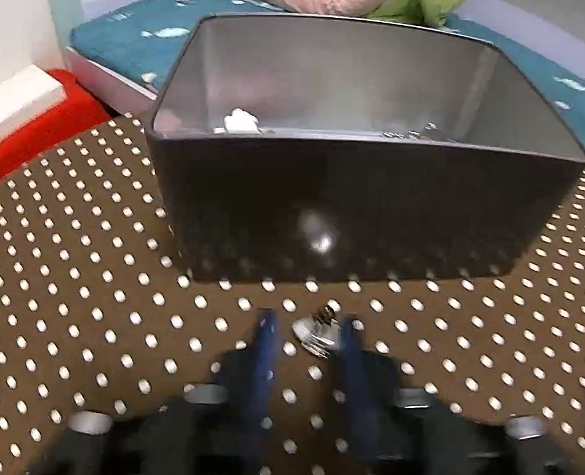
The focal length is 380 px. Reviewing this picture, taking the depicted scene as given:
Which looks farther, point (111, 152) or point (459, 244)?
point (111, 152)

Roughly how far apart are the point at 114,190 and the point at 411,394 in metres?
0.157

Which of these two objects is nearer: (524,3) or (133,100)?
(133,100)

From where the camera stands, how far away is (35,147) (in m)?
0.818

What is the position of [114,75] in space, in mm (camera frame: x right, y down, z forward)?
(-465, -415, 840)

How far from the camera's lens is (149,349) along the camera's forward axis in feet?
0.406

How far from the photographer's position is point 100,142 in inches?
7.59

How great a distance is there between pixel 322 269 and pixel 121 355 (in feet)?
0.264

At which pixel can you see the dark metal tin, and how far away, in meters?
(356, 203), 0.110 meters

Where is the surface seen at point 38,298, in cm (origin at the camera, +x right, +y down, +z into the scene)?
(-10.6, 2.6, 13.1)

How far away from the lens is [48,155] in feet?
0.602

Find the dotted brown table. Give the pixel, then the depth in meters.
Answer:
(31, 314), 0.126 meters

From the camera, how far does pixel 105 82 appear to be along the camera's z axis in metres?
0.898

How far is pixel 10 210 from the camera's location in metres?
0.158

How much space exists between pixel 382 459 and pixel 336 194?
7.1 cm

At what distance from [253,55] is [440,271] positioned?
12.6cm

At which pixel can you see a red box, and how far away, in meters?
(18,143), 0.767 meters

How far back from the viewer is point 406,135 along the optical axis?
0.200 m

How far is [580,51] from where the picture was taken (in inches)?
38.36

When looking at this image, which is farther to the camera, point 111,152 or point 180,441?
point 111,152
